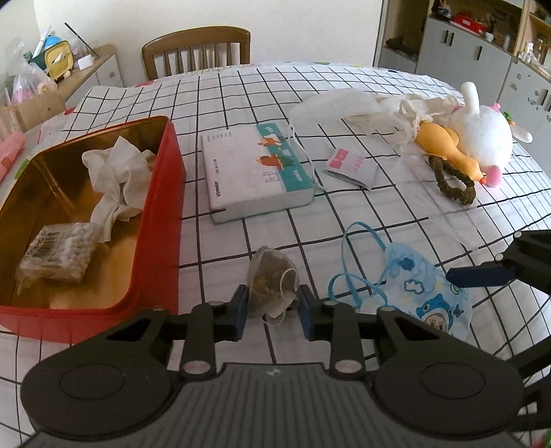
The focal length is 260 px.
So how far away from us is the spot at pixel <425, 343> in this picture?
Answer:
6.2 centimetres
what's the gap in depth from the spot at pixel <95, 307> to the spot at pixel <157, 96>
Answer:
20.7 centimetres
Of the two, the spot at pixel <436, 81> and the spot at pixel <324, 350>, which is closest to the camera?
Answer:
The spot at pixel <324, 350>
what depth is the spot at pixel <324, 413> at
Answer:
4.4 centimetres
